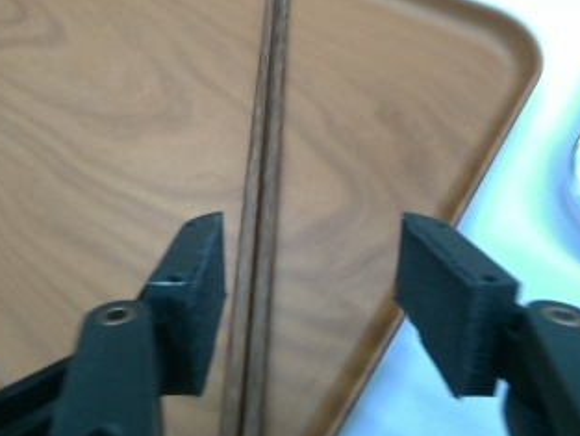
Q: From the camera, how far is the chopsticks @ 265,136, in m?
A: 0.183
Q: The spot at pixel 554,130 is less than 0.45 m from camera, true? Reply YES or NO.
A: YES.
Q: In this image, is the spot at pixel 208,153 over 0.3 m away from the camera? Reply YES or NO.
A: NO.
Q: i need the depth for the spot at pixel 532,34
(in m)
A: 0.188
